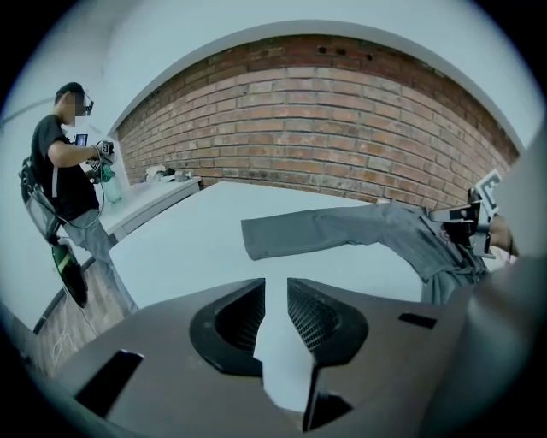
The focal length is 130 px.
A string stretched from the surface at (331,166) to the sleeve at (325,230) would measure 14.0 in.
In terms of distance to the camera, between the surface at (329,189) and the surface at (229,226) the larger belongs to the surface at (329,189).
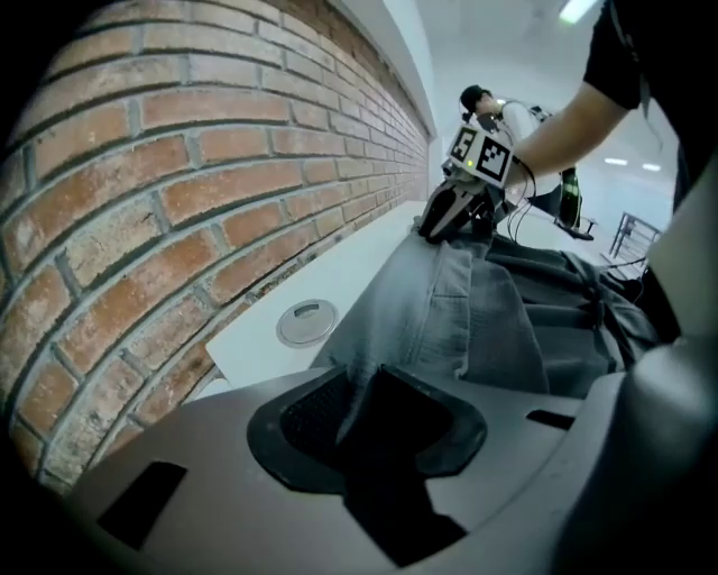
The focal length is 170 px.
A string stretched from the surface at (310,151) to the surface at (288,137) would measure 2.3 in.
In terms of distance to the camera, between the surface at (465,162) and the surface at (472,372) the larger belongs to the surface at (465,162).
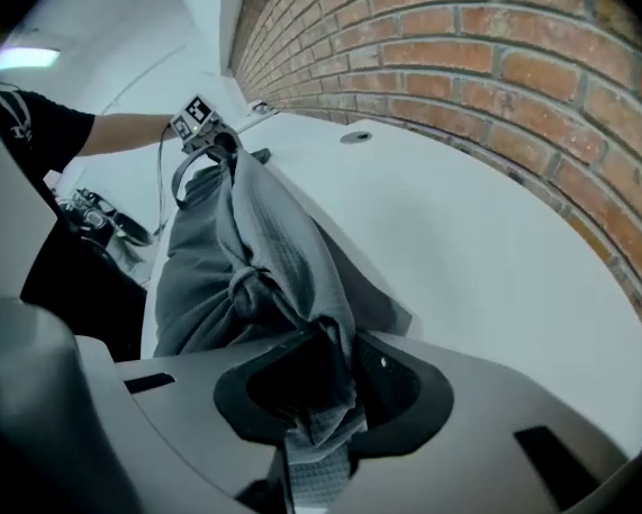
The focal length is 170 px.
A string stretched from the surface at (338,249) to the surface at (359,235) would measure 1.0 in.
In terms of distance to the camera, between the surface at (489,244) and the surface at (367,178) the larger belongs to the surface at (367,178).
